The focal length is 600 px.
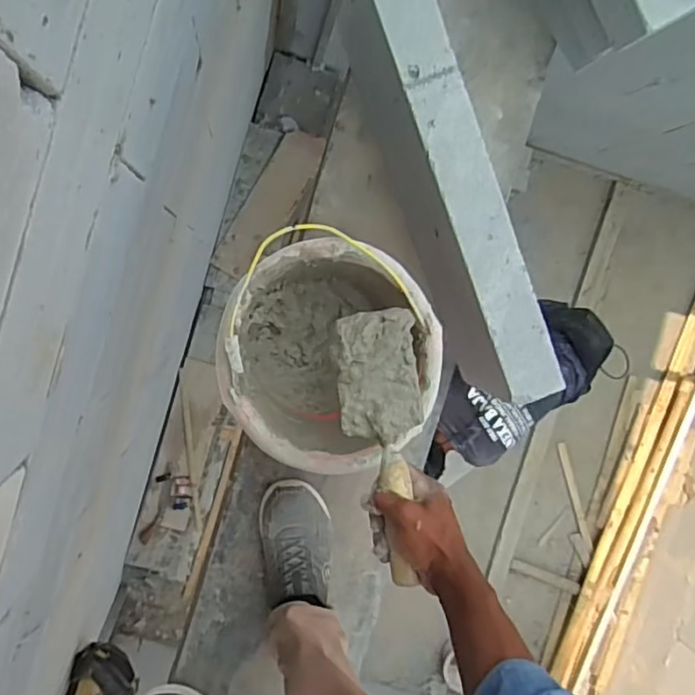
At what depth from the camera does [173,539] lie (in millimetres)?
2617

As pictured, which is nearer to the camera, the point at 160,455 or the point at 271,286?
the point at 271,286

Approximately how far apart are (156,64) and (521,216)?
2384mm

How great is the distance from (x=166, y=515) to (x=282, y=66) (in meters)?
2.00

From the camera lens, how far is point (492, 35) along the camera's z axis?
933 mm

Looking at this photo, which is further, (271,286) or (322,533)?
(322,533)

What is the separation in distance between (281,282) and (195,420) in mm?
1868

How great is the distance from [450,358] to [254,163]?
1756 mm

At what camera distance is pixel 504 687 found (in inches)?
18.01

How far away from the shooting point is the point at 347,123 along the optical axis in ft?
2.99

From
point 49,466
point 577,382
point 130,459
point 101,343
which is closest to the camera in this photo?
point 49,466

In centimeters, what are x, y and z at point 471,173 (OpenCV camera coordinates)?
(15.4, -22.1, 75.6)

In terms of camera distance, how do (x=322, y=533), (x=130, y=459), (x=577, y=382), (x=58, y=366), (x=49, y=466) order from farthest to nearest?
(x=130, y=459), (x=577, y=382), (x=322, y=533), (x=49, y=466), (x=58, y=366)

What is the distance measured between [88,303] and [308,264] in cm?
27.9

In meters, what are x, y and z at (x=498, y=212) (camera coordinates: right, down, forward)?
(0.191, -0.173, 0.770)

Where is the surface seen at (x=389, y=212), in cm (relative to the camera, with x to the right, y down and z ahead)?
(6.6, -21.7, 95.3)

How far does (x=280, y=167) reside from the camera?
2448 millimetres

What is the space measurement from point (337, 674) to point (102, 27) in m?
0.75

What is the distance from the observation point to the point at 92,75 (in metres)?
0.50

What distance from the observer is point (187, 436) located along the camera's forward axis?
255.1 centimetres

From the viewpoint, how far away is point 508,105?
950 millimetres

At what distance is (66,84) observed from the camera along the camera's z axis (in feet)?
1.47

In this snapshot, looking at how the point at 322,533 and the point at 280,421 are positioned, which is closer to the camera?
the point at 280,421
